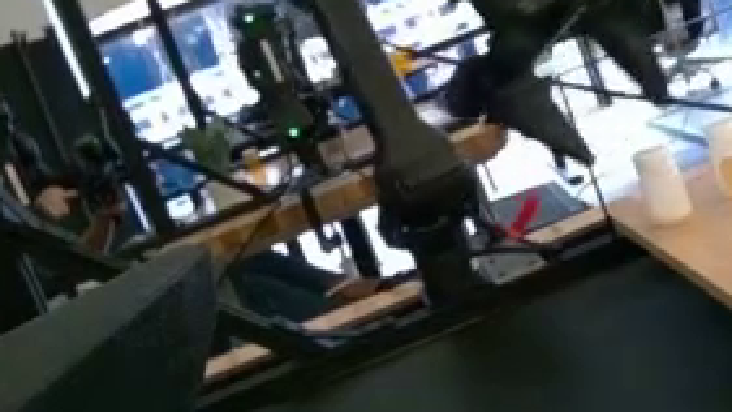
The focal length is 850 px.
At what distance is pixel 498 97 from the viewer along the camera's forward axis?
1.868ft

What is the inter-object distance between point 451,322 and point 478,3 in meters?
0.36

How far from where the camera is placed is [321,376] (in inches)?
31.96

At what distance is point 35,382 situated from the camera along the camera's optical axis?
7.5cm

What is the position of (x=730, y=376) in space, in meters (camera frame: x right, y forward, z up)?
(0.232, 0.524, -0.108)

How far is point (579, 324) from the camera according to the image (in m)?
0.69

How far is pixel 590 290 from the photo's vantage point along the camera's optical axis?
755mm

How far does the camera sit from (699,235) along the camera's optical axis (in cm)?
60.0

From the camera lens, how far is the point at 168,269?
0.10m

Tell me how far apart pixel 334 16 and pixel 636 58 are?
0.34 m

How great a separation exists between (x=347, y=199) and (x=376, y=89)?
3.006 ft

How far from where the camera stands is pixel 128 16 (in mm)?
3144

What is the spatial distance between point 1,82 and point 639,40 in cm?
395.0

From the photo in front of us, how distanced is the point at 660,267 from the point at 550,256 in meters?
0.12

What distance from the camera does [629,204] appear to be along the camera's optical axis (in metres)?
0.73

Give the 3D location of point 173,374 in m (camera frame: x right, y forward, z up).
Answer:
(-0.021, 0.098, -0.018)

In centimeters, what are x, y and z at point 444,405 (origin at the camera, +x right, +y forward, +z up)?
(6.2, 65.8, -15.2)
